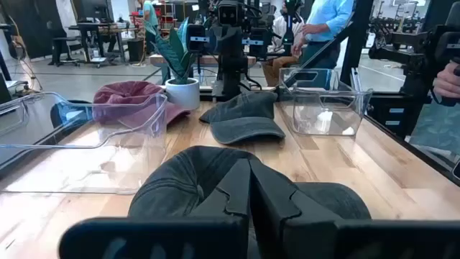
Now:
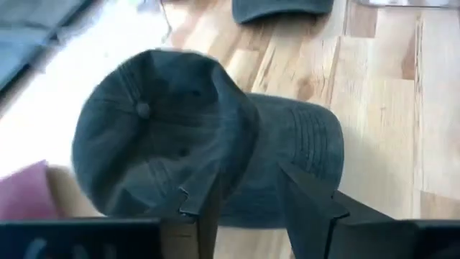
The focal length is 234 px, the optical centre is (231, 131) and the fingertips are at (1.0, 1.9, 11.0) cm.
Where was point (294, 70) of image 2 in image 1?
[284, 169]
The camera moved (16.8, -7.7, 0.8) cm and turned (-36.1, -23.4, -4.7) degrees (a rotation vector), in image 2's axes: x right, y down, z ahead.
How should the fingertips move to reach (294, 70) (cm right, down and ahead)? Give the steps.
Same point in image 1: (284, 169)
Lens distortion: small
With the camera's turn undone = (284, 169) rotated by (36.1, 23.4, 4.7) degrees = (422, 12)
Shift in x = 422 - 294 = 128 px
Pixels from centre = 422 - 231 = 191 px
Depth = (focal length × move right - pixels from centre × move ahead) / shift = (234 × 16.8 - 191 × 0.8) / 128 = (3931.2 - 152.8) / 128 = 3778.4 / 128 = 29.5 cm
Right of the camera = (x - centre x) × depth / focal length = (294 - 231) × 29.5 / 234 = 7.9 cm
Down from the camera = (y - centre y) × depth / focal length = (70 - 131) × 29.5 / 234 = -7.7 cm
Offset = (right, down, depth) - fingertips = (7.9, -7.7, 29.5) - (1.0, 1.9, 11.0) = (6.9, -9.6, 18.5) cm
Between the fingers? no
